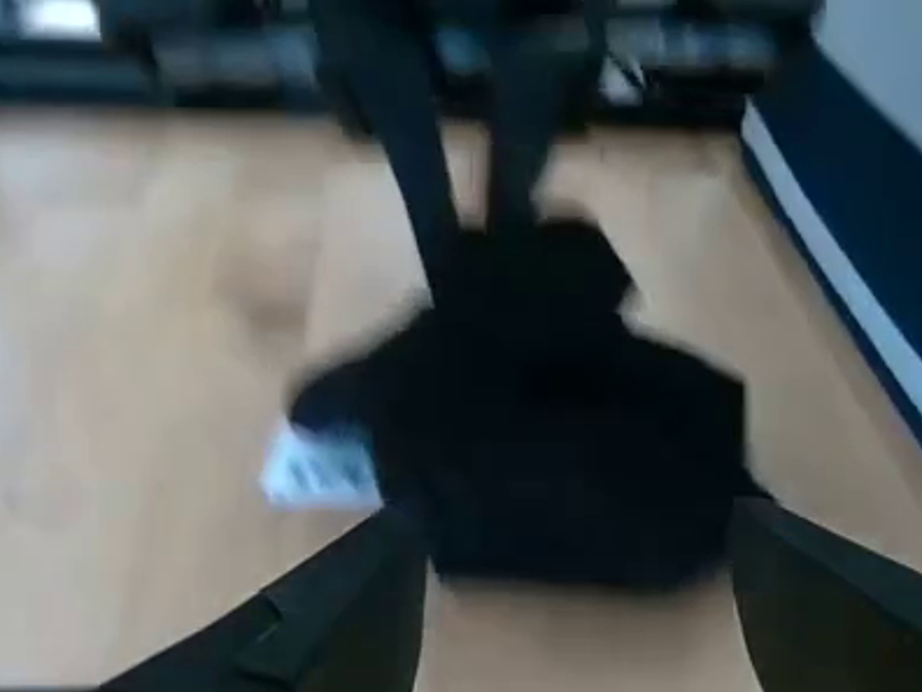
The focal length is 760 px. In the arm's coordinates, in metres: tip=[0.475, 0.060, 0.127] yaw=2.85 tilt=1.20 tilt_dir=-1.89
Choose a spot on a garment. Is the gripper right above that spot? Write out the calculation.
Garment: at (569, 450)
Where the gripper would land: below the picture
Gap right in the picture ≈ 0.010 m
Gap up in the picture ≈ 0.075 m
Picture right, in the arm's axes = (cos(yaw), sin(yaw)) = (cos(2.85), sin(2.85)) = (-0.958, 0.287)
Picture up, in the arm's axes = (-sin(yaw), cos(yaw)) = (-0.287, -0.958)
Move = gap right * picture right + gap up * picture up = 0.010 * (-0.958, 0.287) + 0.075 * (-0.287, -0.958) = (-0.031, -0.069) m
Target = tip + move = (0.475, 0.060) + (-0.031, -0.069) = (0.444, -0.009) m
Distance to move = sqrt((-0.031)^2 + (-0.069)^2) = 0.076 m
Lined up (within 0.02 m)? 0.076 >= 0.02, so no
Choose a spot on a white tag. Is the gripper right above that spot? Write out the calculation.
White tag: at (320, 469)
Where the gripper would land: below the picture
Gap right in the picture ≈ -0.070 m
Gap up in the picture ≈ 0.118 m
Picture right, in the arm's axes = (cos(yaw), sin(yaw)) = (cos(2.85), sin(2.85)) = (-0.958, 0.287)
Picture up, in the arm's axes = (-sin(yaw), cos(yaw)) = (-0.287, -0.958)
Move = gap right * picture right + gap up * picture up = -0.070 * (-0.958, 0.287) + 0.118 * (-0.287, -0.958) = (0.033, -0.133) m
Target = tip + move = (0.475, 0.060) + (0.033, -0.133) = (0.508, -0.073) m
Distance to move = sqrt(0.033^2 + (-0.133)^2) = 0.137 m
Lined up (within 0.02 m)? 0.137 >= 0.02, so no
